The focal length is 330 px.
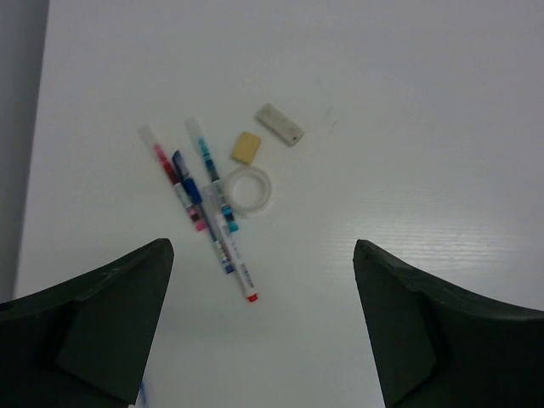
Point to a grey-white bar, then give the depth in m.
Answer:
(278,124), 0.368 m

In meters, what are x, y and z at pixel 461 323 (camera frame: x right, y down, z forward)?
(0.037, 0.023, 0.064)

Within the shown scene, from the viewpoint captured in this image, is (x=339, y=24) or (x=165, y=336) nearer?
(x=165, y=336)

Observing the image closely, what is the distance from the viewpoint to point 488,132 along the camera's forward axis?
0.365 metres

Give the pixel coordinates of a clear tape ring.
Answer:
(266,191)

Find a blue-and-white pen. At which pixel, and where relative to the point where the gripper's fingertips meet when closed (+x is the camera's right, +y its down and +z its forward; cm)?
(189,185), offset (-8.8, -4.2, 21.8)

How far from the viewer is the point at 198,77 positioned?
1.283 ft

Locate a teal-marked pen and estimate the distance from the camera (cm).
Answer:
(208, 167), 36.9 cm

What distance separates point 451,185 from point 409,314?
0.316m

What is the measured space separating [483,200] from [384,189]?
10.6 cm

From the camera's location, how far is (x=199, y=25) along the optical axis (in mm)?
401

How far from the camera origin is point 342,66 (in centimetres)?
38.4

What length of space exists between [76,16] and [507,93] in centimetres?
52.5

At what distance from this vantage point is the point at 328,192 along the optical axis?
0.364m

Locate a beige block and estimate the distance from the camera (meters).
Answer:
[246,147], 0.365 meters

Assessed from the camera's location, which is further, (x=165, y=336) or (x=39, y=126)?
(x=39, y=126)

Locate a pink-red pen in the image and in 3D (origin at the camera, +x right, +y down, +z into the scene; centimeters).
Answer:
[161,154], at (-12.8, -6.2, 37.8)

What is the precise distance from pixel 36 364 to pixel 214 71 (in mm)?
379

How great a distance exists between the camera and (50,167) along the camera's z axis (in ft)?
1.260

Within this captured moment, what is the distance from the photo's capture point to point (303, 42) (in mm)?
391

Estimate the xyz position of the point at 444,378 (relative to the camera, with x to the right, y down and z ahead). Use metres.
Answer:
(0.038, 0.037, 0.072)

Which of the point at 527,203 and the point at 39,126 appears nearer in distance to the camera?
the point at 527,203

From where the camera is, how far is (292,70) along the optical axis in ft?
1.268
